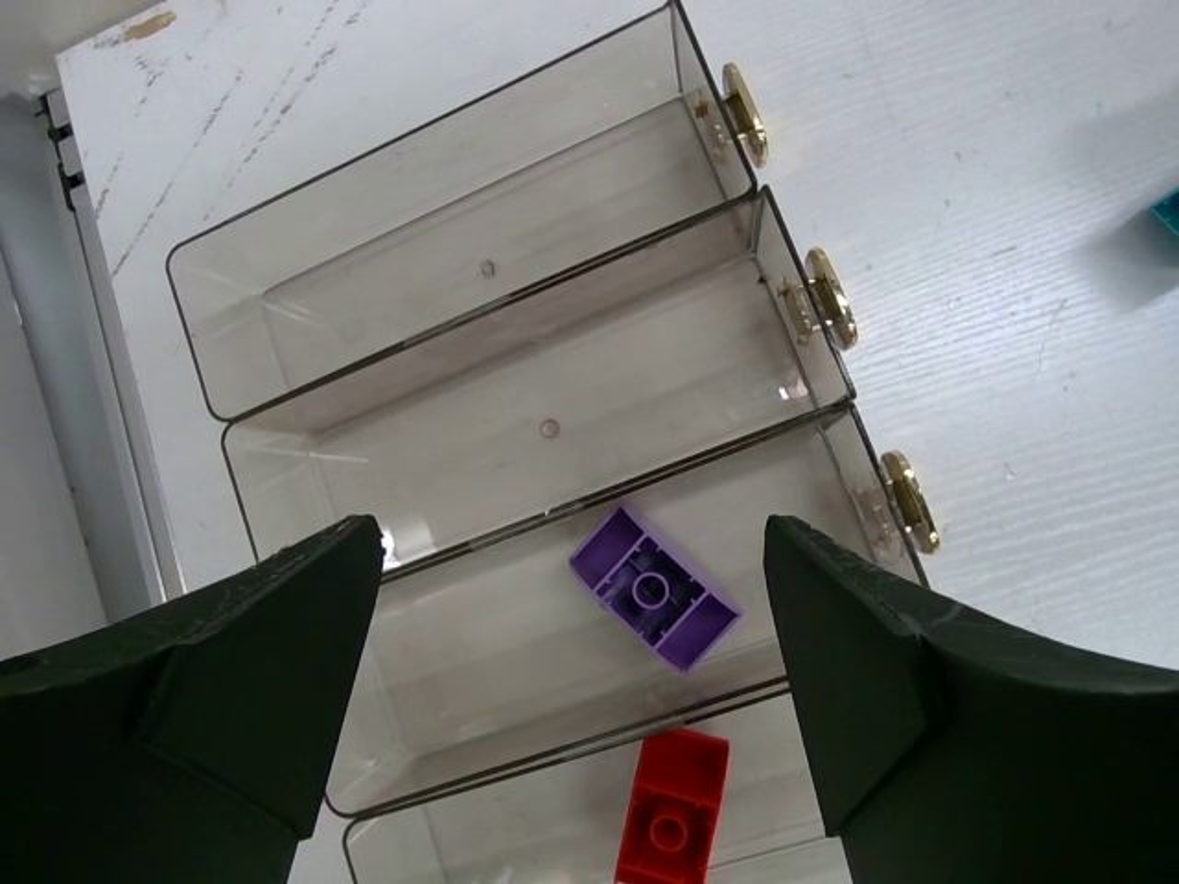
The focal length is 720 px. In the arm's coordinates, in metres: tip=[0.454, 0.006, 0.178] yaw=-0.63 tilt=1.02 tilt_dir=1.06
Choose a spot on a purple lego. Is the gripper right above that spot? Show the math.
Purple lego: pixel (623, 562)
Where the gripper would land: (642, 532)
Error right in the image ≈ -0.008 m
Error up in the image ≈ -0.012 m
Image right, in the arm's axes = (cos(yaw), sin(yaw)) = (cos(-0.63), sin(-0.63)) = (0.808, -0.589)
Image up, in the arm's axes = (-sin(yaw), cos(yaw)) = (0.589, 0.808)
Move = error right × image right + error up × image up = -0.008 × (0.808, -0.589) + (-0.012) × (0.589, 0.808) = (-0.014, -0.005) m
Goal = tip + move = (0.454, 0.006) + (-0.014, -0.005) = (0.440, 0.001) m
Length of the move = √((-0.014)² + (-0.005)²) = 0.015 m
Lined up (within 0.02 m)? 0.015 < 0.02, so yes
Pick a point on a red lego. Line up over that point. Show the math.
Red lego: pixel (677, 790)
Where the gripper would land: (642, 532)
Error right in the image ≈ 0.011 m
Error up in the image ≈ -0.093 m
Image right, in the arm's axes = (cos(yaw), sin(yaw)) = (cos(-0.63), sin(-0.63)) = (0.808, -0.589)
Image up, in the arm's axes = (-sin(yaw), cos(yaw)) = (0.589, 0.808)
Move = error right × image right + error up × image up = 0.011 × (0.808, -0.589) + (-0.093) × (0.589, 0.808) = (-0.046, -0.082) m
Goal = tip + move = (0.454, 0.006) + (-0.046, -0.082) = (0.408, -0.076) m
Length of the move = √((-0.046)² + (-0.082)²) = 0.094 m
Lined up already (within 0.02 m)? 0.094 ≥ 0.02, so no
